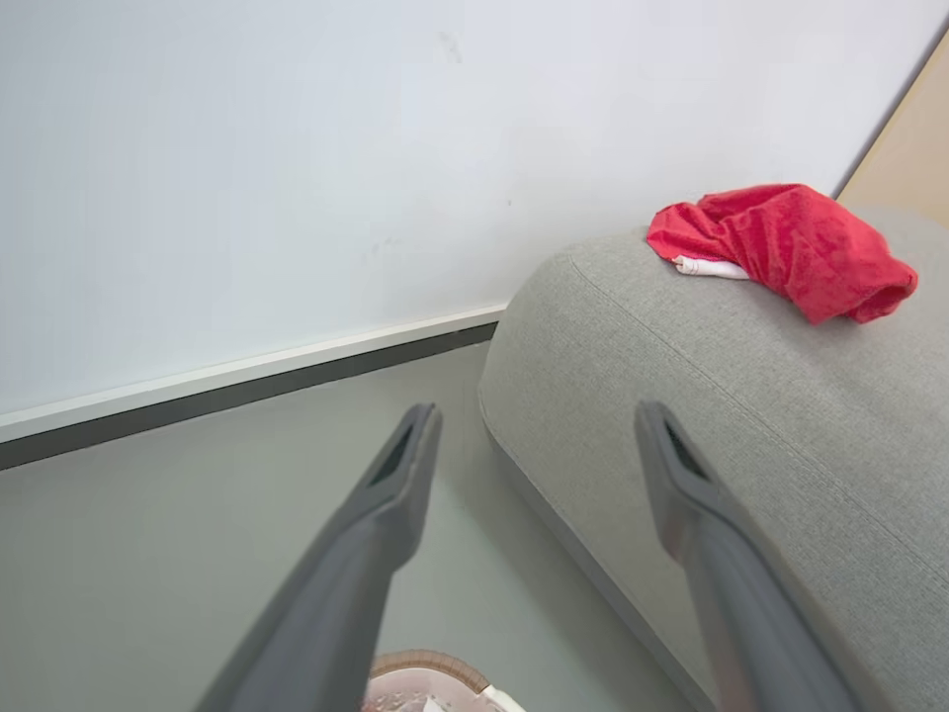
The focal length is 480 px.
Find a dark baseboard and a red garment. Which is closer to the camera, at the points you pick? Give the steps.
Dark baseboard: pixel (214, 403), depth ≈ 59.9 cm
Red garment: pixel (776, 228), depth ≈ 42.1 cm
Comparison: 42.1 < 59.9
Answer: red garment
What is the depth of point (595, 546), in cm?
47.8
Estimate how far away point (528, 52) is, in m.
0.555
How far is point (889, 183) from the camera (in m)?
1.337
